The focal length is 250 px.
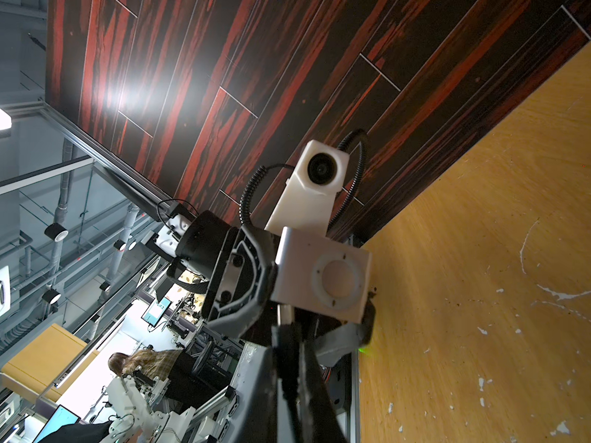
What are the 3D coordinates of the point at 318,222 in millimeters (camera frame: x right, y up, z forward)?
(17, -1, 187)

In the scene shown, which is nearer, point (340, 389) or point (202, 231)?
point (202, 231)

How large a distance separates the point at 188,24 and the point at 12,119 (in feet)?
1.75

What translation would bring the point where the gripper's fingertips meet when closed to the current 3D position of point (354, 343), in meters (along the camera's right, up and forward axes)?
(0.031, 0.000, 0.016)

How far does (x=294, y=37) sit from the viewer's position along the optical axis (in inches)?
20.19

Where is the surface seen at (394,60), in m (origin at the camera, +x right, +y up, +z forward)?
(0.196, 0.300, 0.506)

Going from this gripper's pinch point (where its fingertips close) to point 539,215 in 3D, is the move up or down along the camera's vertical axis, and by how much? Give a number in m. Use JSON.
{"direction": "up", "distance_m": 0.057}

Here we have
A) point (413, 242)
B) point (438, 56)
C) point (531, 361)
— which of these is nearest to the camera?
point (531, 361)

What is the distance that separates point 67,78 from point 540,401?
3.462 ft

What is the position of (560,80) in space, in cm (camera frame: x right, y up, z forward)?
(39.7, 19.8, 39.6)

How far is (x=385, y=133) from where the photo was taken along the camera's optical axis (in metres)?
0.57

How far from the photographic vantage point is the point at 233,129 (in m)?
0.62

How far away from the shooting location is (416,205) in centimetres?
52.9

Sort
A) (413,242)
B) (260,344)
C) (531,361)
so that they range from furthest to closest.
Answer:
(413,242) → (531,361) → (260,344)

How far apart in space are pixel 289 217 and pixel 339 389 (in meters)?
0.31

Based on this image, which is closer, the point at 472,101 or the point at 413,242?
the point at 413,242

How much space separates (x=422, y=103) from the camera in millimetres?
533

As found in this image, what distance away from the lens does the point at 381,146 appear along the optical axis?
583 mm

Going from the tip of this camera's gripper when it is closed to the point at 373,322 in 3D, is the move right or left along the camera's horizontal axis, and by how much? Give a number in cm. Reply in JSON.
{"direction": "right", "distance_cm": 3.8}

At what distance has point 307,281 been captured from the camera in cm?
10.2

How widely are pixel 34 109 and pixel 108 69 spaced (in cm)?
26.7

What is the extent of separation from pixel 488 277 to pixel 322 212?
24.3 centimetres

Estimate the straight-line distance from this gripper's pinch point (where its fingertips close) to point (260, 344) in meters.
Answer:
0.06

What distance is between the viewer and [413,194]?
0.62m

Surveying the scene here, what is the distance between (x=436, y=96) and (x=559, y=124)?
0.22m

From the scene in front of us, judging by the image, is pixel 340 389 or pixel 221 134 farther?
pixel 221 134

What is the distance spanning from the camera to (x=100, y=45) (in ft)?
1.92
